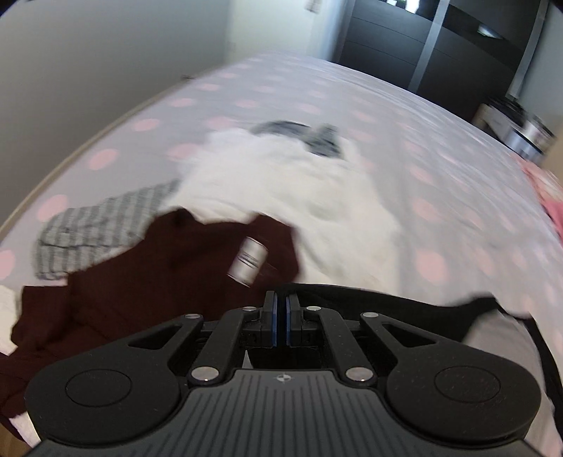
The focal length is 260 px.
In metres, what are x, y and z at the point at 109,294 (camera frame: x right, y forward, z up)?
(-0.176, 0.219, -0.062)

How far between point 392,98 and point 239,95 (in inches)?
27.33

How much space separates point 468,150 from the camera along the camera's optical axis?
2.741 ft

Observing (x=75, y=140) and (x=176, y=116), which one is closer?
(x=176, y=116)

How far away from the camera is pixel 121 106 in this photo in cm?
124.9

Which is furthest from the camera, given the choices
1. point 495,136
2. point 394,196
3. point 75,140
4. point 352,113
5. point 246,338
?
point 495,136

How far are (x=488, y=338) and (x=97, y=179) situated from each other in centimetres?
76.8

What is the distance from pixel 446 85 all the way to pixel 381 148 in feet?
6.24

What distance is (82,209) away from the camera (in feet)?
1.12

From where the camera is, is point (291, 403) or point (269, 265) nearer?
point (291, 403)

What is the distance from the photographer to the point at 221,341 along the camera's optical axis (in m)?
0.08

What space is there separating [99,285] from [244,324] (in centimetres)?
22.1

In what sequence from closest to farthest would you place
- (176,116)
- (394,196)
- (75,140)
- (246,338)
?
(246,338)
(394,196)
(176,116)
(75,140)

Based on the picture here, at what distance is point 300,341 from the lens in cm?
9.8

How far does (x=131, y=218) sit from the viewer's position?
0.35 meters

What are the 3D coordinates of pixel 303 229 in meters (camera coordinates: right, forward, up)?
(0.023, 0.307, 0.006)

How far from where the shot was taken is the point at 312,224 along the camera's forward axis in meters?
0.32

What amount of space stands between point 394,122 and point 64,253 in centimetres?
94.1

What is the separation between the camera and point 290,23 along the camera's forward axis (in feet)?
5.63

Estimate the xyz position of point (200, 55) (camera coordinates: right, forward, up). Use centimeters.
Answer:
(-67.9, 170.6, 144.8)

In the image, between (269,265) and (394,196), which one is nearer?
(269,265)

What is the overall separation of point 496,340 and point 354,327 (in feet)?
1.47

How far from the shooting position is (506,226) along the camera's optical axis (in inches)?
21.78
